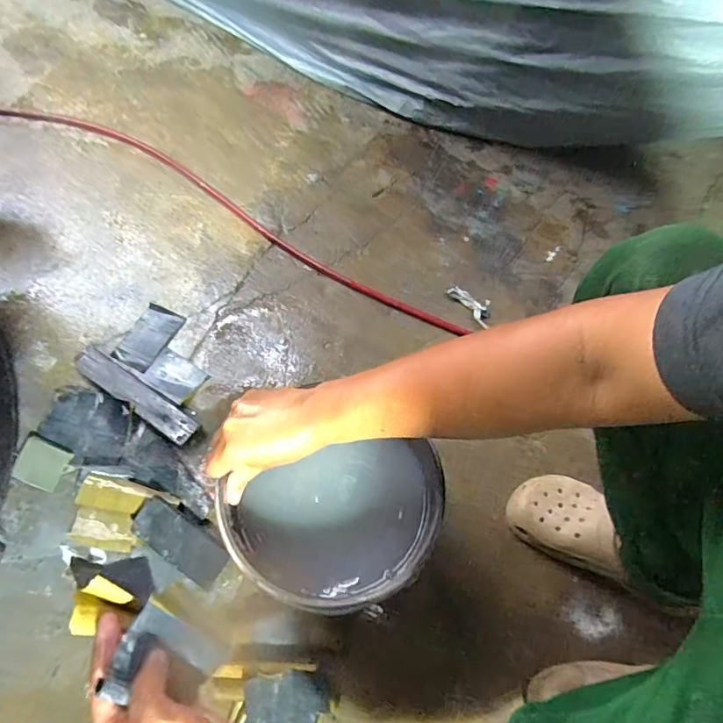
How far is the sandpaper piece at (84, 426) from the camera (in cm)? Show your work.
Endpoints: (52, 403), (124, 446)
Actual span ~ 12.8 cm
Span in pixels = sqrt((124 - 52)**2 + (446 - 403)**2) = 84 px
Focal length ~ 500 px
Distance = focal length * actual span / span in pixels = 500 * 12.8 / 84 = 76.2 cm
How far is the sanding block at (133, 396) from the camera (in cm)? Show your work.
Endpoints: (81, 353), (192, 436)
Actual span ~ 21.6 cm
Span in pixels = sqrt((192 - 81)**2 + (436 - 353)**2) = 139 px
Distance = focal length * actual span / span in pixels = 500 * 21.6 / 139 = 77.7 cm
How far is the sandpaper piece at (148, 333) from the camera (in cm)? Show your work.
Endpoints: (170, 310), (126, 365)
Actual span ~ 11.7 cm
Span in pixels = sqrt((170 - 126)**2 + (365 - 310)**2) = 70 px
Distance = focal length * actual span / span in pixels = 500 * 11.7 / 70 = 83.6 cm
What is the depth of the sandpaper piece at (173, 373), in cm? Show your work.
Endpoints: (152, 362), (196, 392)
Actual span ~ 8.5 cm
Span in pixels = sqrt((196 - 152)**2 + (392 - 362)**2) = 53 px
Distance = focal length * actual span / span in pixels = 500 * 8.5 / 53 = 80.2 cm
